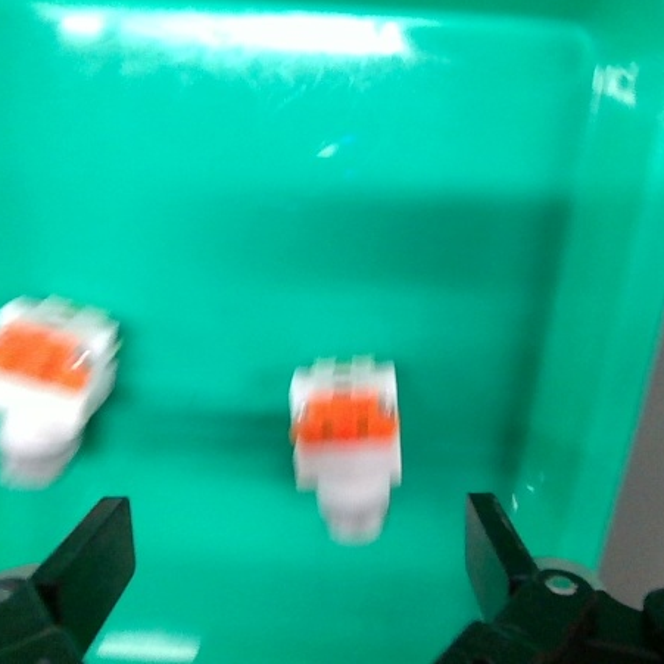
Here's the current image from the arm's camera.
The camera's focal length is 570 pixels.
the green tray at x=657, y=252 L-R distance from jaws	right 10.8 cm
forward reach from the jaw tips to the green tray at x=657, y=252	1.5 cm
up/down move to align with the green tray at x=657, y=252 (tool frame)	up 8.1 cm
